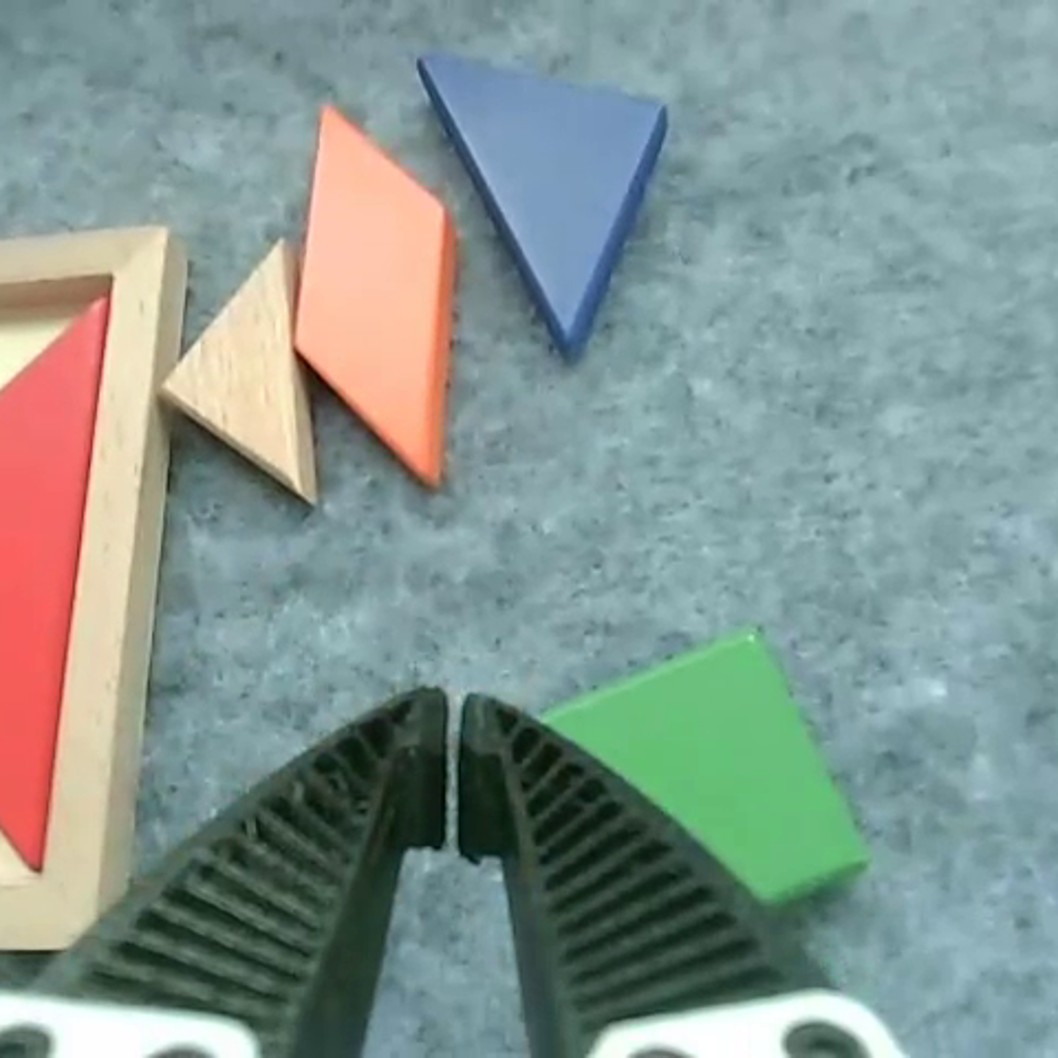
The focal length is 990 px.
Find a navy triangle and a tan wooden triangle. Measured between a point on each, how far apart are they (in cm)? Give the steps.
Navy triangle: pixel (558, 155), depth ~ 16.7 cm
Tan wooden triangle: pixel (239, 384), depth ~ 16.5 cm
Gap in the image plane ~ 6.6 cm
Depth gap = 16.7 - 16.5 = 0.2 cm
Straight-line distance = sqrt(gap in the image plane**2 + depth gap**2) = sqrt(6.6**2 + 0.2**2) = 6.6 cm
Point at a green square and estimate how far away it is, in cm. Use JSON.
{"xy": [704, 732], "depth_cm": 13.7}
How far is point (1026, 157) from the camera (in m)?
0.167
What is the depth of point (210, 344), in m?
0.168
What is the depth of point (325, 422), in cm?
17.0
